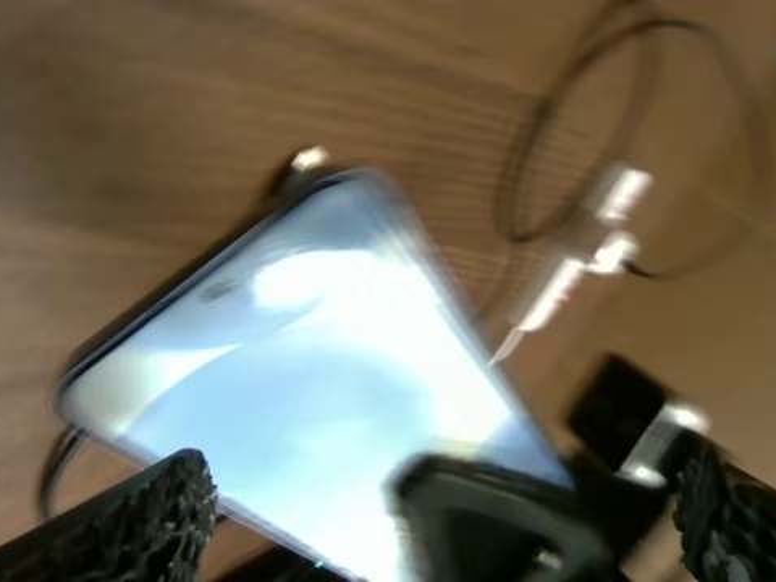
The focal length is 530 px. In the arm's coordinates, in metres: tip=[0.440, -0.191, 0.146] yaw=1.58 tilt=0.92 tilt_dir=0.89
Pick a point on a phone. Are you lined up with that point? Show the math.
Phone: pixel (295, 364)
Where the gripper would land if it went straight down: (298, 320)
Offset right in the image ≈ -0.005 m
Offset up in the image ≈ -0.010 m
Image right, in the arm's axes = (cos(yaw), sin(yaw)) = (cos(1.58), sin(1.58)) = (-0.009, 1.000)
Image up, in the arm's axes = (-sin(yaw), cos(yaw)) = (-1.000, -0.009)
Move = offset right × image right + offset up × image up = -0.005 × (-0.009, 1.000) + (-0.010) × (-1.000, -0.009) = (0.010, -0.005) m
New position = tip + move = (0.440, -0.191) + (0.010, -0.005) = (0.450, -0.196) m
Distance to move = √(0.010² + (-0.005)²) = 0.011 m
Lined up (within 0.02 m)? 0.011 < 0.02, so yes
